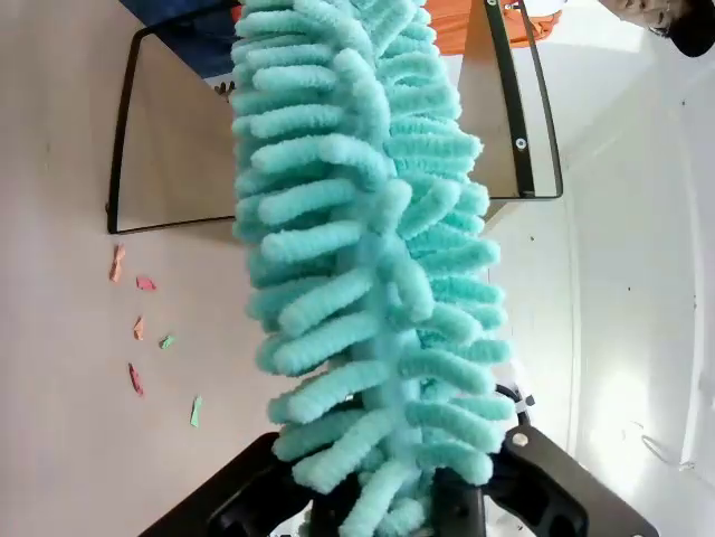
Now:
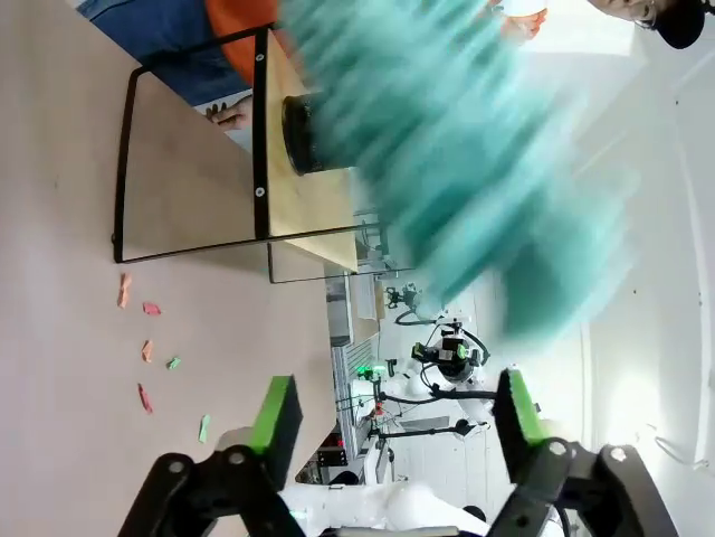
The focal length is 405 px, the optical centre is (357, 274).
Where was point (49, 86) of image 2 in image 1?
[48, 43]
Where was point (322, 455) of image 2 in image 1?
hidden
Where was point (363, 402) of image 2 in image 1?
hidden
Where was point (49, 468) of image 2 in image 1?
[33, 454]
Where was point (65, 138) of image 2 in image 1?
[62, 98]
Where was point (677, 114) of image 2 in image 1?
[682, 116]
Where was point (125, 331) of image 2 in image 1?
[117, 307]
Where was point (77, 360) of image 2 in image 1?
[65, 338]
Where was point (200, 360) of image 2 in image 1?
[194, 340]
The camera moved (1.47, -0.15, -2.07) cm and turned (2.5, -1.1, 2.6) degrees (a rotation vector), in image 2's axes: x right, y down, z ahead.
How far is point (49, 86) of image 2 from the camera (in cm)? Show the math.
In image 1: (48, 43)
Lens distortion: too large to triangulate
Estimated depth ≈ 23.7 cm
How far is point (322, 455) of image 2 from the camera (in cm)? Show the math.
In image 1: hidden, so can't triangulate
Estimated depth ≈ 213.6 cm
